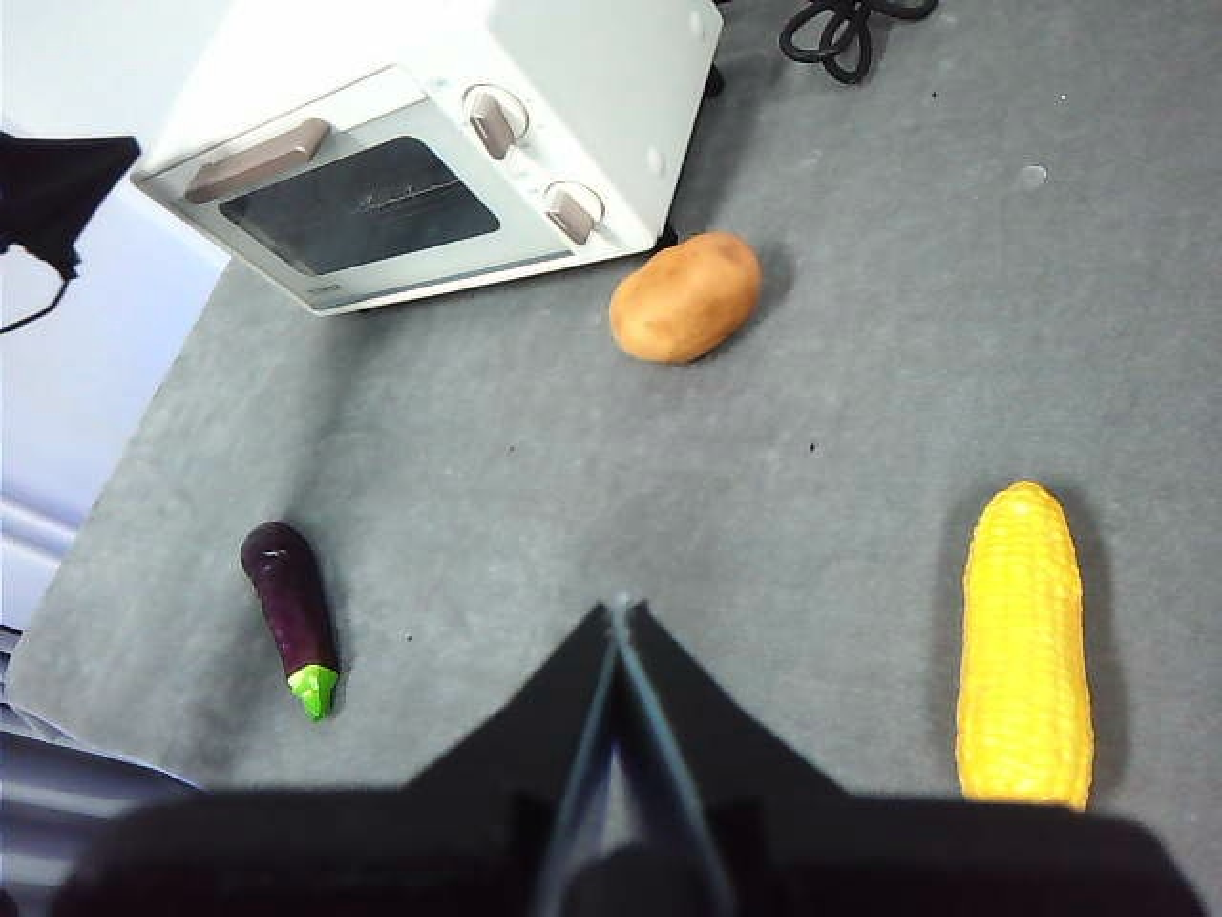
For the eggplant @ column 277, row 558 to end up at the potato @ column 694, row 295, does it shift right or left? Right
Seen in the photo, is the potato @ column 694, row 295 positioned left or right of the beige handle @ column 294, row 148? Right
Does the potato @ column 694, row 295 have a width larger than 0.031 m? Yes
